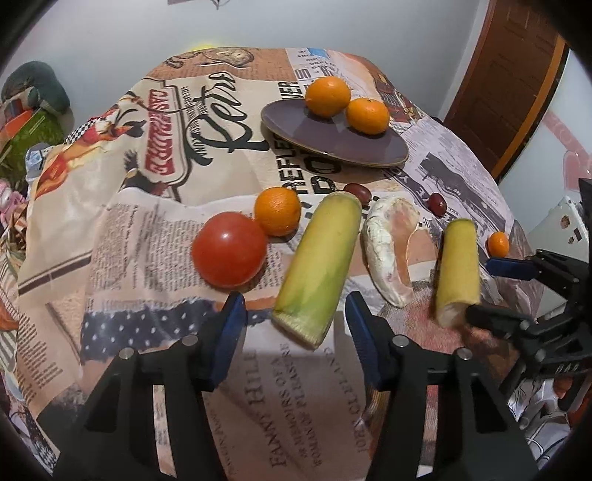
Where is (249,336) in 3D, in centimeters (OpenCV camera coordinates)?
(-2.9, 5.9, 12.6)

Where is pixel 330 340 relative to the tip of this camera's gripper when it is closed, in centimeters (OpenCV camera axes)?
(2.1, 2.9, 0.0)

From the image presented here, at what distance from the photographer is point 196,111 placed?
0.895ft

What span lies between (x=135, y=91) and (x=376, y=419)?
1.624ft

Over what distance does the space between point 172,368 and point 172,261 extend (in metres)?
0.105

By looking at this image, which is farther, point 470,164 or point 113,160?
point 470,164

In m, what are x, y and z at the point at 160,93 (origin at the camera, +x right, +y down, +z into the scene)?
(-0.247, -0.261, 0.294)

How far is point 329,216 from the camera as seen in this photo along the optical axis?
0.517ft

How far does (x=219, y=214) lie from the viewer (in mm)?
139

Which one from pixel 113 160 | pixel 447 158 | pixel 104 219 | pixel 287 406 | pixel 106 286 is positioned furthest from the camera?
pixel 447 158

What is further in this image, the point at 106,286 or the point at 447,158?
the point at 447,158

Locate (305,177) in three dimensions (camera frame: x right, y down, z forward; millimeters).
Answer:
(9, -61, 222)

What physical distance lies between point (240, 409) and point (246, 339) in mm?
44

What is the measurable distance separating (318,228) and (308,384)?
9.8cm

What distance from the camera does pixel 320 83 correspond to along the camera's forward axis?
10.23 inches

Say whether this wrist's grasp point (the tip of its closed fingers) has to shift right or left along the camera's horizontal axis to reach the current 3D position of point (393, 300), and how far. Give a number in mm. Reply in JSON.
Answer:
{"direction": "right", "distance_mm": 68}

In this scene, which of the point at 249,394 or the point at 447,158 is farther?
the point at 447,158

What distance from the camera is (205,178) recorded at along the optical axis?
207 mm

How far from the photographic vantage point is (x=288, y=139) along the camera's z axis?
21.1 centimetres

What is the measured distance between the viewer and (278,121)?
257mm

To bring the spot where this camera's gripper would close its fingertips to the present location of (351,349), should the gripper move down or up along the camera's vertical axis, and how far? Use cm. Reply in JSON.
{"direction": "down", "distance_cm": 3.5}

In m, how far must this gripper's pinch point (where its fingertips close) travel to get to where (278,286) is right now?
0.027

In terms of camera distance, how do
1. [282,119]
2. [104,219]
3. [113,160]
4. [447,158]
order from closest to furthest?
[104,219] < [113,160] < [282,119] < [447,158]

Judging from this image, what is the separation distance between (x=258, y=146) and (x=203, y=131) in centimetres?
7.8

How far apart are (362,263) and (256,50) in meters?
0.622

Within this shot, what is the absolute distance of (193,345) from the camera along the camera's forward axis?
0.233 ft

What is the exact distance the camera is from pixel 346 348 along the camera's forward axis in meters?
0.128
